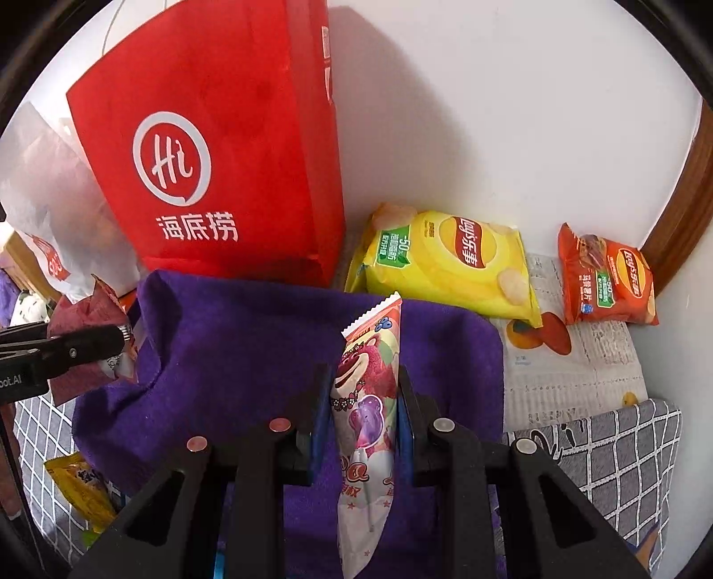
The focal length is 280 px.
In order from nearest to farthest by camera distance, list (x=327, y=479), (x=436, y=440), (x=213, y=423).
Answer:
(x=436, y=440) → (x=327, y=479) → (x=213, y=423)

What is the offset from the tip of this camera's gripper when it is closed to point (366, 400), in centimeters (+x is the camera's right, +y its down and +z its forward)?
(0.1, -0.3, -3.8)

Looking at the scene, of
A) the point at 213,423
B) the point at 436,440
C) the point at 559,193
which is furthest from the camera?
the point at 559,193

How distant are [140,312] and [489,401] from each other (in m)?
0.339

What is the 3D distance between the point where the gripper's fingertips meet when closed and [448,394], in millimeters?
94

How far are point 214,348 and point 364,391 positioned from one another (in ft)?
0.609

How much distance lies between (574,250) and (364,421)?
12.23 inches

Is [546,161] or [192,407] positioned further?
[546,161]

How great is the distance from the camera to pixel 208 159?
147 mm

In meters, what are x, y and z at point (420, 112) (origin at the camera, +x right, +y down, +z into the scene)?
(0.054, -0.175, 0.203)

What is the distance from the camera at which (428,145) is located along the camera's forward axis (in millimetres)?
230

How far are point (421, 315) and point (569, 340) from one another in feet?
0.579

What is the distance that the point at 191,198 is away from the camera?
174 mm

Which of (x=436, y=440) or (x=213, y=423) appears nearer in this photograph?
(x=436, y=440)

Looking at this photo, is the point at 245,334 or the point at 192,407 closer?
the point at 192,407

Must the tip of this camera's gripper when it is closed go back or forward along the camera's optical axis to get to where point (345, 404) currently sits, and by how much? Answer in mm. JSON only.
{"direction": "back", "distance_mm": 34}

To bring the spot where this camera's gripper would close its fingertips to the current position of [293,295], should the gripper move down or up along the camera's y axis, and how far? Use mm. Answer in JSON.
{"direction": "up", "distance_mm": 43}

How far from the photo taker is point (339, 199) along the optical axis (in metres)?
0.265

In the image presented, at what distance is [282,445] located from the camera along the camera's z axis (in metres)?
0.072

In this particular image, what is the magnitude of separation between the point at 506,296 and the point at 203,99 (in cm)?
27.9

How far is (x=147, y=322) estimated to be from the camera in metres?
0.211

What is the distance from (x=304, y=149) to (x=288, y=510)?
23.1 centimetres

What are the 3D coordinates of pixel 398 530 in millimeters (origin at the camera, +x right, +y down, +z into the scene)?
(24, 147, 132)

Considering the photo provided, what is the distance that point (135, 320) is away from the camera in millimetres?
220

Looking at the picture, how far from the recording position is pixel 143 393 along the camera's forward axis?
0.187 m

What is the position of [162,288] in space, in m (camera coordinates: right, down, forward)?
(-0.211, -0.016, 0.236)

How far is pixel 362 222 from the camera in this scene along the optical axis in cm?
30.4
